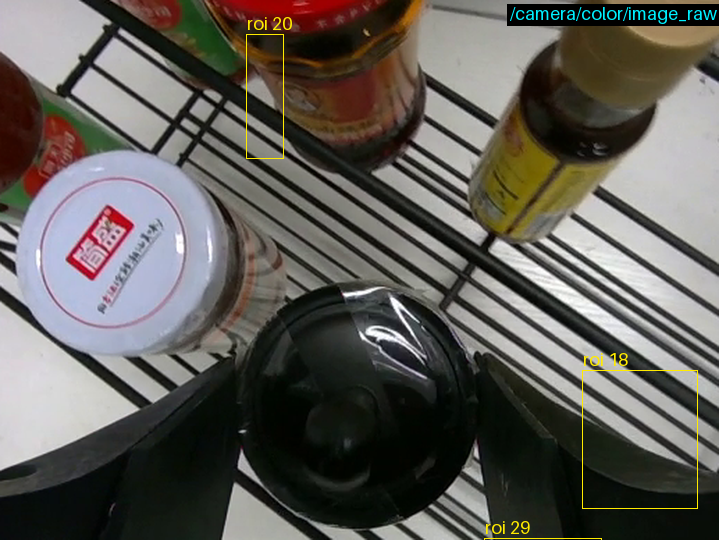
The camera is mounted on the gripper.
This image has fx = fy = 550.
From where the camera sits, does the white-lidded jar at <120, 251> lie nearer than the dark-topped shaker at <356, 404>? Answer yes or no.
no
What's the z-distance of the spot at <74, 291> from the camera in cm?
about 16.3 centimeters
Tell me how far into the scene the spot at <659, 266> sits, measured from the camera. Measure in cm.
about 37.8 centimeters
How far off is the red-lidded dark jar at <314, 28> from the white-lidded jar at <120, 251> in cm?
about 8.5 centimeters
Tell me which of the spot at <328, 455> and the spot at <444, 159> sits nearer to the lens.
the spot at <328, 455>
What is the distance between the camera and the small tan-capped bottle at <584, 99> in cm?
about 12.8 centimeters
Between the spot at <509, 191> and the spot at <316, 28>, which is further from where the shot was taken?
the spot at <509, 191>
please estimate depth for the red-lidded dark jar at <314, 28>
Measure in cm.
about 13.1 centimeters
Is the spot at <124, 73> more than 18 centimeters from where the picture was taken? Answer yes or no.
yes
